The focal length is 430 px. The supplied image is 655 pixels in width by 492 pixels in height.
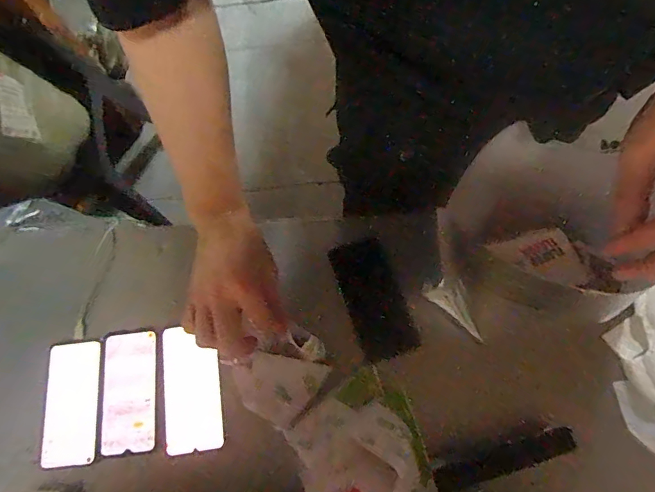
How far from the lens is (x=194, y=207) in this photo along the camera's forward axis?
0.460m

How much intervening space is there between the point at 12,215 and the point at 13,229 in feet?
0.094

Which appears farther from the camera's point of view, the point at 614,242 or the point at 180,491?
the point at 180,491

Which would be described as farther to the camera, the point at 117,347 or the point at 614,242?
the point at 117,347

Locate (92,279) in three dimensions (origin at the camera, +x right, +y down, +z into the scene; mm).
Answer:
(-339, 48, 625)

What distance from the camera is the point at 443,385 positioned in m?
0.537

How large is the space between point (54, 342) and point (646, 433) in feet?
2.537

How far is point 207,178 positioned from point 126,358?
28.7cm

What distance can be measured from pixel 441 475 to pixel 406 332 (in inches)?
6.54

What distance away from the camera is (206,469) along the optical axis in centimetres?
57.6

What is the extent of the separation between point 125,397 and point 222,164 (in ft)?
1.089

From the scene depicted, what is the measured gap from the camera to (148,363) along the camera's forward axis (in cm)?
57.6

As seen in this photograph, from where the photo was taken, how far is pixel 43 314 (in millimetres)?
608

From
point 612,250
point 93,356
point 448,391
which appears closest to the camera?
point 612,250

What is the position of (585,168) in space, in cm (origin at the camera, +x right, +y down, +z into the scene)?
(27.8, -8.3, 46.6)

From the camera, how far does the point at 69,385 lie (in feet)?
1.876

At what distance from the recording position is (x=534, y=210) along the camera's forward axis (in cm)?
49.5

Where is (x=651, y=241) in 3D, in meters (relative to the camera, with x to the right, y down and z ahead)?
(0.227, -0.003, 0.303)

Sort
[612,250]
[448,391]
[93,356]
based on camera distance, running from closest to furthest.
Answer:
1. [612,250]
2. [448,391]
3. [93,356]

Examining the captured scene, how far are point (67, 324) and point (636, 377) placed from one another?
2.493ft

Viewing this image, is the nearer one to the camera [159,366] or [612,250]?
[612,250]

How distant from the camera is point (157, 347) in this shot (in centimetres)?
58.3

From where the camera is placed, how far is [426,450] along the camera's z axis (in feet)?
1.667
